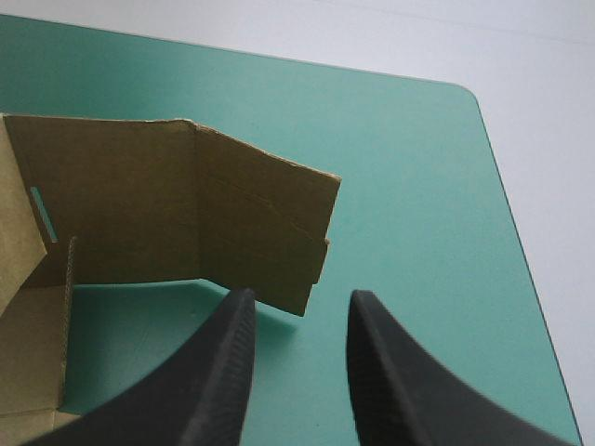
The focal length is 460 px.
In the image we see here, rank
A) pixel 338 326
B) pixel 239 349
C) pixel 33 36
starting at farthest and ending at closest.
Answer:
pixel 33 36
pixel 338 326
pixel 239 349

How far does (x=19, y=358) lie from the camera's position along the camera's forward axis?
0.35 meters

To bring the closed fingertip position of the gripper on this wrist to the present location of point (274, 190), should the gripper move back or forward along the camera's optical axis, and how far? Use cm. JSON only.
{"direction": "forward", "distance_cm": 19.0}

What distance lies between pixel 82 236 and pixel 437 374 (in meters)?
0.34

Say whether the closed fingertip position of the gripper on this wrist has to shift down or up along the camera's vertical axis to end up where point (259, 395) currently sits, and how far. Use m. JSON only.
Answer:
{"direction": "down", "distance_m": 0.122}

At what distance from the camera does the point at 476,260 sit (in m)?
0.48

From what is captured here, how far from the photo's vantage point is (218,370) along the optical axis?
80mm

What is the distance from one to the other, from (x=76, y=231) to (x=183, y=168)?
104mm

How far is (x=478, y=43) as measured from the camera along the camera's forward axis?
73.7 cm

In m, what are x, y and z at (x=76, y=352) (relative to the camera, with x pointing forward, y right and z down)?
(0.364, -0.173, 0.119)

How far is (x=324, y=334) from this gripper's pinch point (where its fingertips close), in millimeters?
298

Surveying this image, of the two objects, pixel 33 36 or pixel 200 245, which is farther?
pixel 33 36

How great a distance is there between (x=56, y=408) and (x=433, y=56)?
64.1 cm

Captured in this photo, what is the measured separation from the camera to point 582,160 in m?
0.60

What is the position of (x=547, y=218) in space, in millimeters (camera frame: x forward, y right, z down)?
(528, 286, 20)

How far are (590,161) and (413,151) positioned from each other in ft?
0.79

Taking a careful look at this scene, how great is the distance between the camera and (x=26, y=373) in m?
0.35

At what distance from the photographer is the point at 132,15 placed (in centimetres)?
64.1

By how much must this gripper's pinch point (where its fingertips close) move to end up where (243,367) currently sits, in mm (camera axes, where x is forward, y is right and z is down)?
(-20, -13, 5)

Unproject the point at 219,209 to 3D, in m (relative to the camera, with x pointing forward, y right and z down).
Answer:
(0.343, -0.057, 0.006)

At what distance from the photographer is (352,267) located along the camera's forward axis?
1.489 feet

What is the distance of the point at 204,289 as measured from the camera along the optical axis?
1.356ft

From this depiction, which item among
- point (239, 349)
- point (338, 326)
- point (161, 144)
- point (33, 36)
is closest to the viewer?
point (239, 349)

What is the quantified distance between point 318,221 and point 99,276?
203mm

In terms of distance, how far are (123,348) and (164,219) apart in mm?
112

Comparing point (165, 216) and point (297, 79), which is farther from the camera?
point (297, 79)
